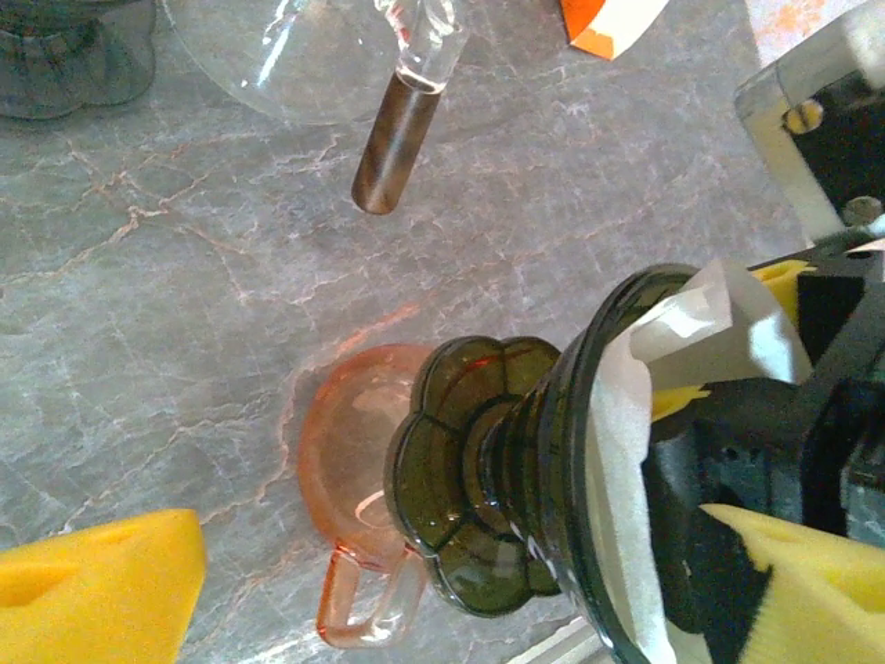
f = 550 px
Q: If the orange cup at (347,443) had been mistakenly moved to exactly where the dripper at (512,469) is, which way would it need to go back in the image, right or left?
A: left
Q: To push the orange cup at (347,443) away from the dripper at (512,469), should I put my hand on the left or right side of the orange cup at (347,443), as seen from the camera?
A: right
